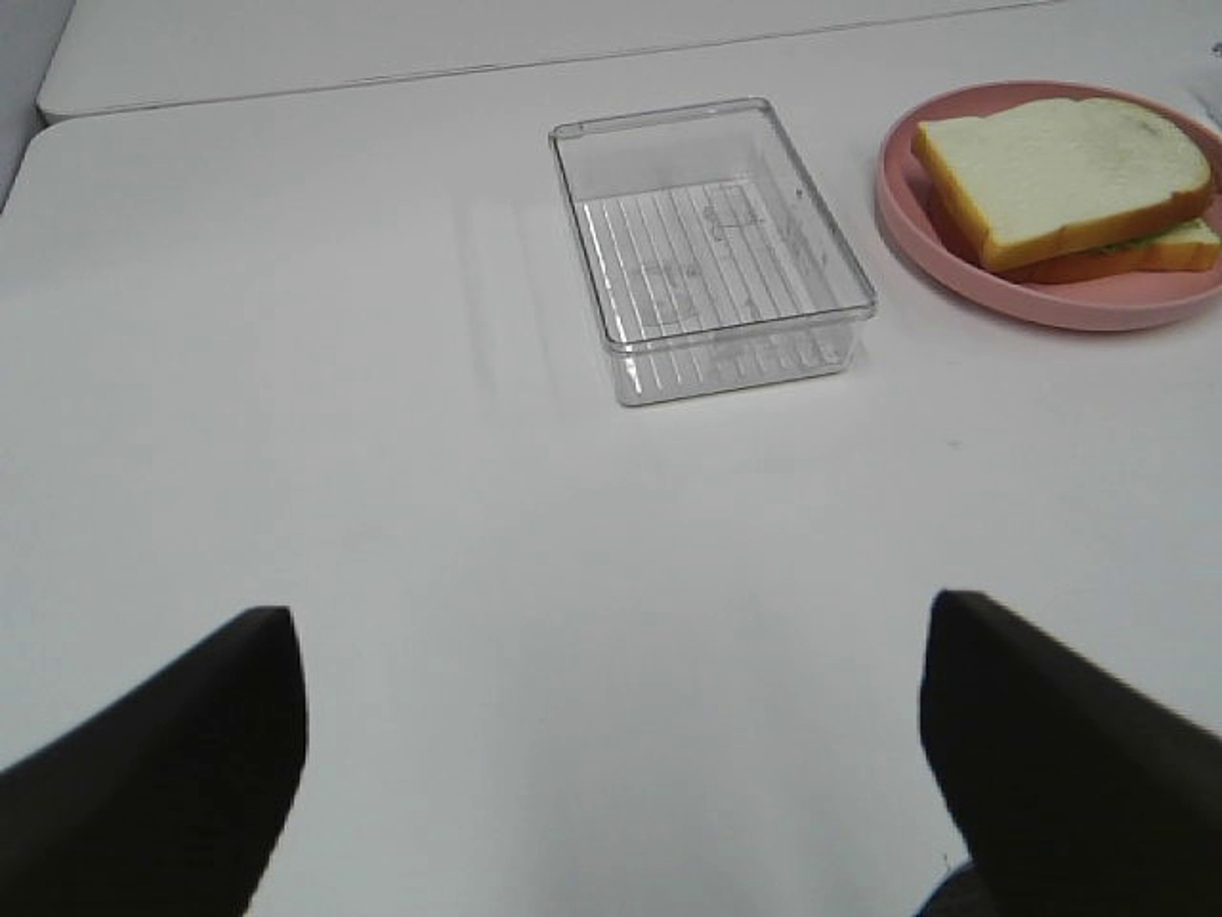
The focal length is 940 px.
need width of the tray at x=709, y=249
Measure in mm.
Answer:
140 mm
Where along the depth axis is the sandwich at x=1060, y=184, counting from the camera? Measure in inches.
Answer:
19.8 in
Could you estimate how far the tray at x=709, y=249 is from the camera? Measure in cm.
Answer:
55.4 cm
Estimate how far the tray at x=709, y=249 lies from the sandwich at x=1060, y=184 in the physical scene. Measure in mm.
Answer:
189 mm
